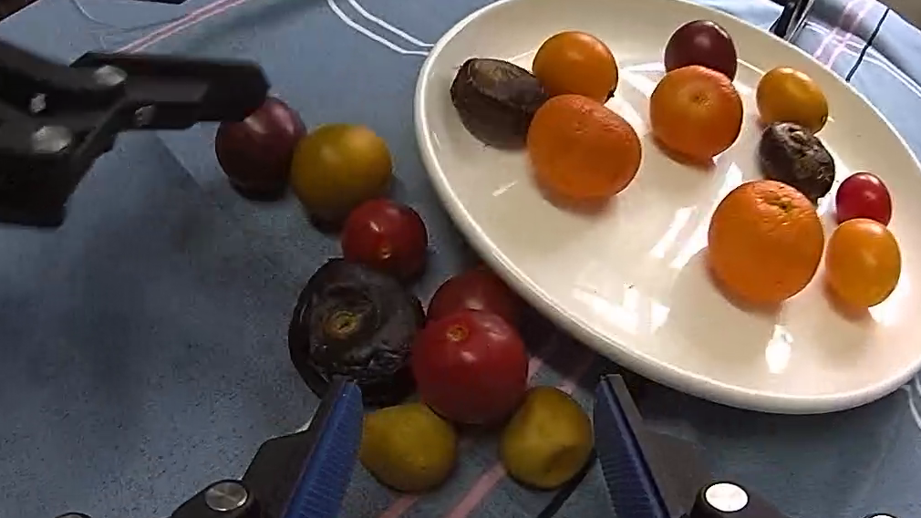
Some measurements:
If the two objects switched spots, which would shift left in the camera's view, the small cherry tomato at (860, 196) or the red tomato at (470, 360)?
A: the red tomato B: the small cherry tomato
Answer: B: the small cherry tomato
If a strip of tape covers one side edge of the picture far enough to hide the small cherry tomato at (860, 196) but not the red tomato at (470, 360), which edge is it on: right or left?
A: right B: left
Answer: A: right
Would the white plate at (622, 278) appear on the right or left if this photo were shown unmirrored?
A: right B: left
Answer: A: right
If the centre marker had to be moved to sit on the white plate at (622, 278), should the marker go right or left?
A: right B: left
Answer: A: right
